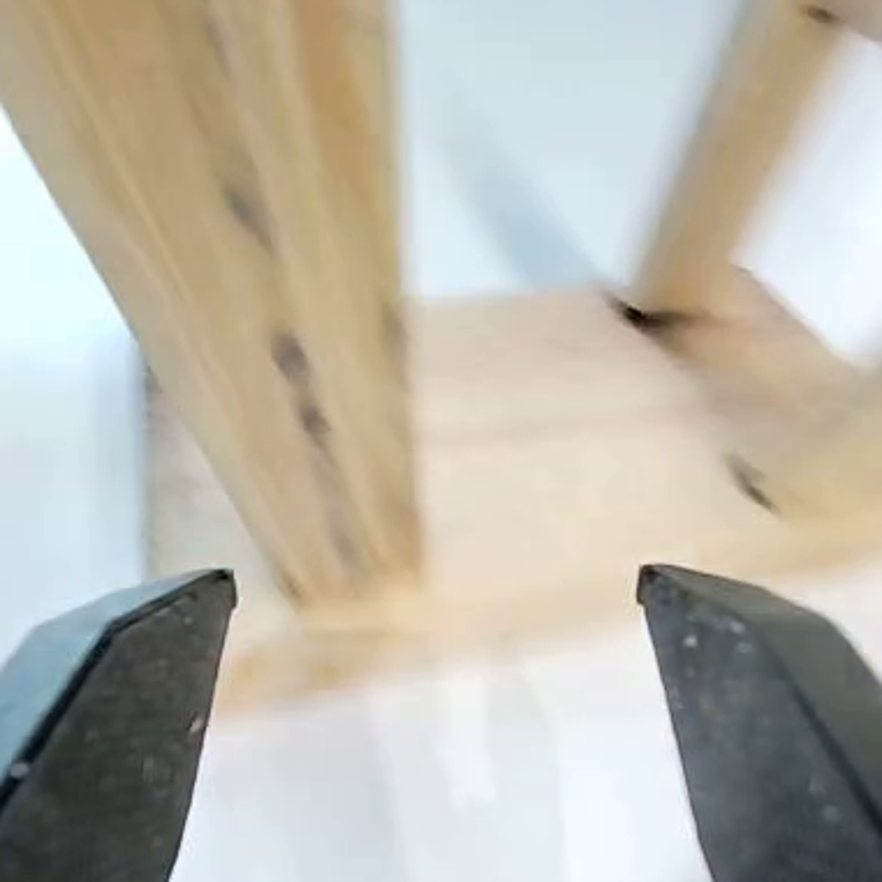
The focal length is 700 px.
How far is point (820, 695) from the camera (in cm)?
6.3
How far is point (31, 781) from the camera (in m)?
0.058
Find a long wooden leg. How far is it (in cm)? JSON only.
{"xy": [785, 35], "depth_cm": 18.2}
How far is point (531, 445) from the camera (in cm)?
21.2
